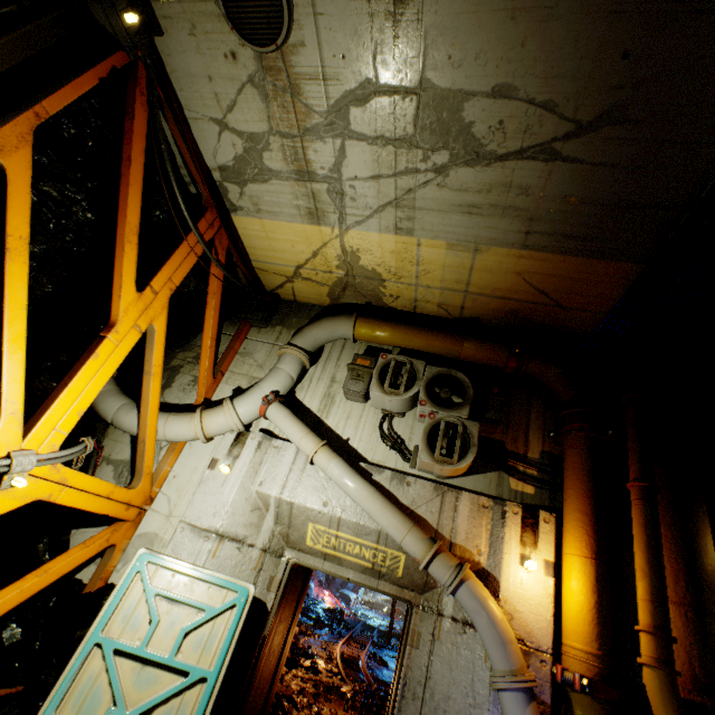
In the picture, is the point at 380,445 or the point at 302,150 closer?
the point at 302,150

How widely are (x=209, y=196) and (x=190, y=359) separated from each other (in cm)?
335

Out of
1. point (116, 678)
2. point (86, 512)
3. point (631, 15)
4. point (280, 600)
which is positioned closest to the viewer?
point (631, 15)

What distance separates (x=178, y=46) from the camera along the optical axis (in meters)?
4.28

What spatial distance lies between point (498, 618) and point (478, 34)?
6.13 meters

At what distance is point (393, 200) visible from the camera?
5148 millimetres

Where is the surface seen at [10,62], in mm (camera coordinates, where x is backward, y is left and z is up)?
(-3219, 3123, 2660)

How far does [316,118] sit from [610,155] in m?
3.43

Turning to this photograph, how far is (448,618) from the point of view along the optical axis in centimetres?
470

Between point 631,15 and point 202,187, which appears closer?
point 631,15

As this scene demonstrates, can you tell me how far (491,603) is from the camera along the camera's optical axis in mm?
4191

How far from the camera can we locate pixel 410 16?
11.3ft

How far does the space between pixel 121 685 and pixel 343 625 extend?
52.6 feet

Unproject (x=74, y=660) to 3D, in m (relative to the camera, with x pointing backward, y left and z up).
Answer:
(-3.92, 3.11, -3.33)

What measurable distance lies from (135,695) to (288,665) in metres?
6.09

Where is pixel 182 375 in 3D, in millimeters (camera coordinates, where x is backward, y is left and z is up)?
(-7223, 3532, -372)

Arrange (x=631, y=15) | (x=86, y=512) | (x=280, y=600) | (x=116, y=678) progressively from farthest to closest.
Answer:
(x=86, y=512), (x=280, y=600), (x=116, y=678), (x=631, y=15)

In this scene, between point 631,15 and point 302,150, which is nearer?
point 631,15

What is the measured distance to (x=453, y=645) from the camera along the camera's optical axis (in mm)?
4496

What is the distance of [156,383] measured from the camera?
5.47 meters

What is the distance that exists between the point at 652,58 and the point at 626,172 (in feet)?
3.50

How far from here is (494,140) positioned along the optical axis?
412 cm

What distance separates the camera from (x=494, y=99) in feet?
12.5
